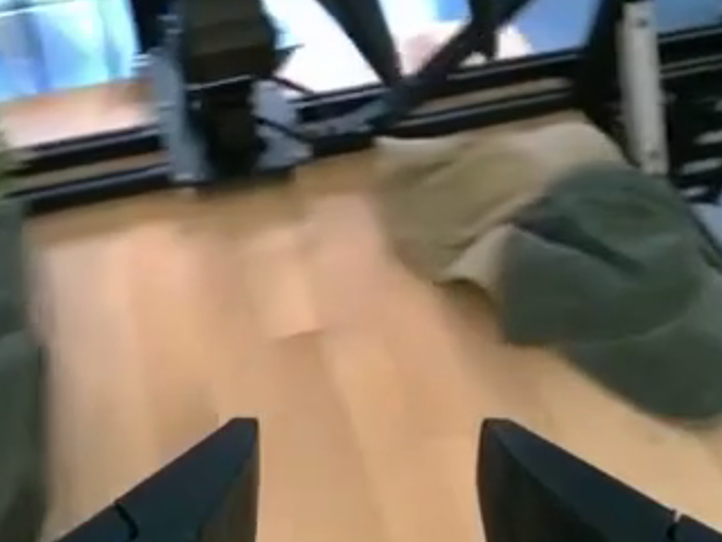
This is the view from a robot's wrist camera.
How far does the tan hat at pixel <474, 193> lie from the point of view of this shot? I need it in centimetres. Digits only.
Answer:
62.6
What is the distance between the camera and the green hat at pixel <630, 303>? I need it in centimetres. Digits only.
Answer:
53.8
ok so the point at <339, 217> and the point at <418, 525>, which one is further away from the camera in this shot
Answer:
point at <339, 217>
